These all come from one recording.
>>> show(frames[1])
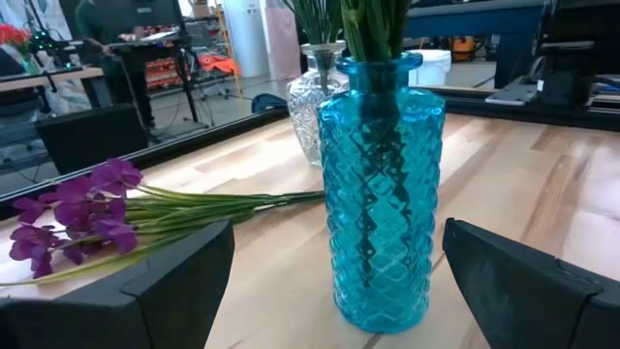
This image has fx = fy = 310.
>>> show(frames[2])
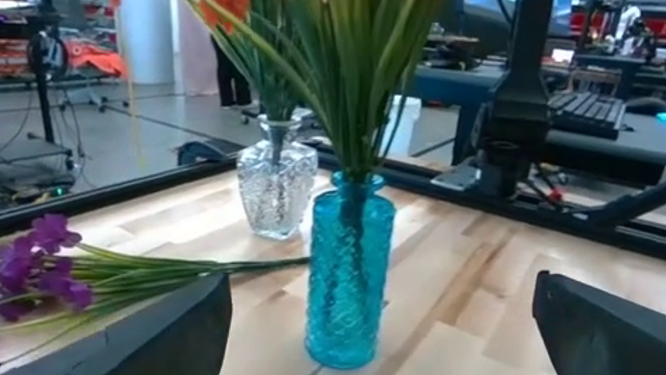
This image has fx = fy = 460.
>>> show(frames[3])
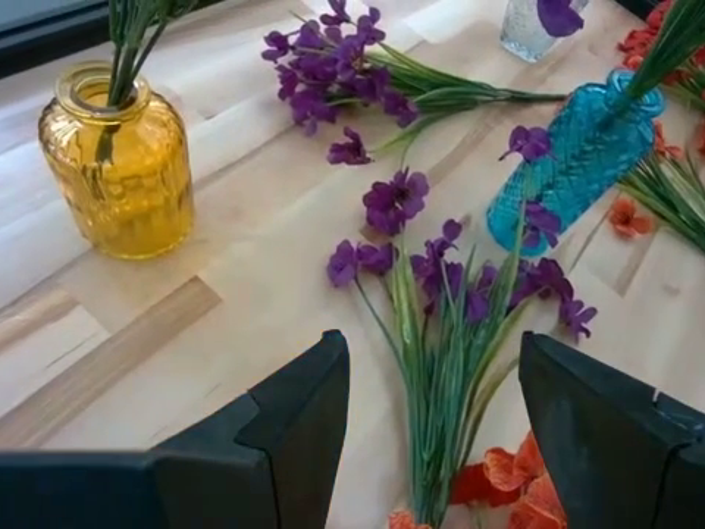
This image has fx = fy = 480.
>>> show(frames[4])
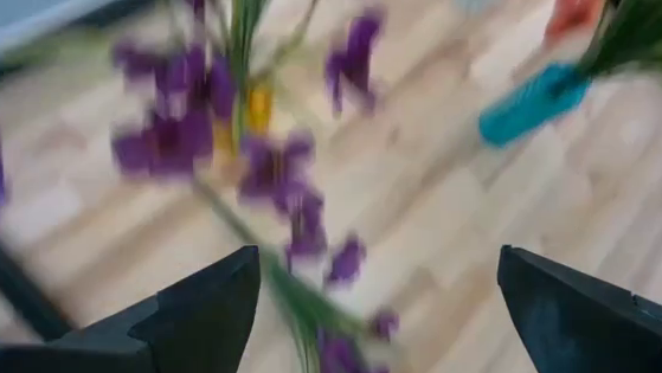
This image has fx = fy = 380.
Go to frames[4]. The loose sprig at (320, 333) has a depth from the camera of 0.376 metres.
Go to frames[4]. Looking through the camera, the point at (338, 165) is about 0.429 metres away.
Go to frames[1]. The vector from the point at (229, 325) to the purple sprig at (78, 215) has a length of 0.154 metres.
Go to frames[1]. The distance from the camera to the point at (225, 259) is 0.097 metres.
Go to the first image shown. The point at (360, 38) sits 0.109 metres from the camera.
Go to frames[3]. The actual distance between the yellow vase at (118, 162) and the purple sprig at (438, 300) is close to 0.189 metres.
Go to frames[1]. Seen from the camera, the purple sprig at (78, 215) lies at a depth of 0.236 metres.
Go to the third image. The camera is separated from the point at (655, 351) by 0.325 metres.
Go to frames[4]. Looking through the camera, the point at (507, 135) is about 0.465 metres away.
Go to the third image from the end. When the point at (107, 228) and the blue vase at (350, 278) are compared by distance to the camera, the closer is the blue vase at (350, 278).
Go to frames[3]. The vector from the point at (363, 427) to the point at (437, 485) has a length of 0.049 metres.
